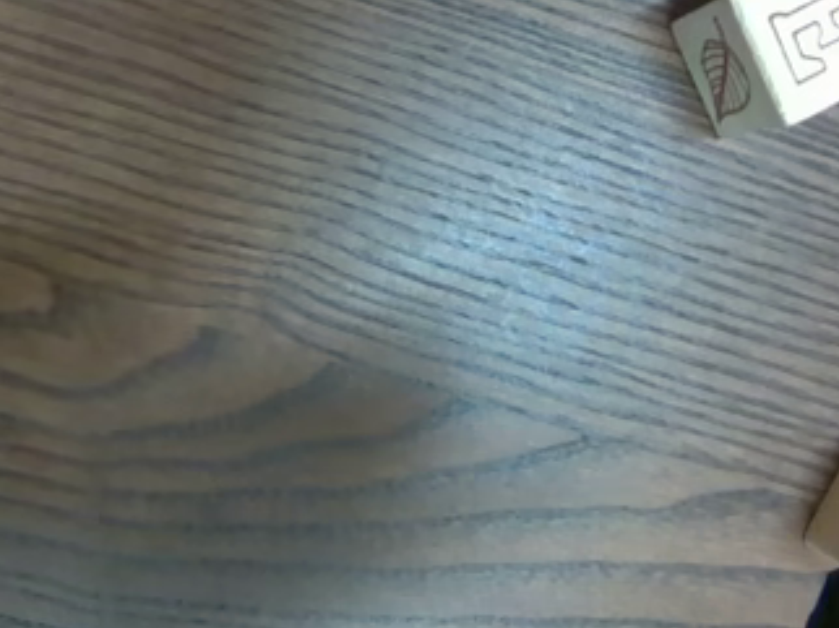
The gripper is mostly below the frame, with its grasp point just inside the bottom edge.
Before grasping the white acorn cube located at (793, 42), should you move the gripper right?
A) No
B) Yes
B
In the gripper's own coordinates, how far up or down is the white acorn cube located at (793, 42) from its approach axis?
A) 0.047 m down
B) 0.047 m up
B
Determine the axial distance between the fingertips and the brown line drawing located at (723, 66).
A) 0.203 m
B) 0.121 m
B
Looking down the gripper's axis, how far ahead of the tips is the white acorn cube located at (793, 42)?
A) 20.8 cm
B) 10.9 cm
B
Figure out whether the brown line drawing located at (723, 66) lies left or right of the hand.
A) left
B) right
B
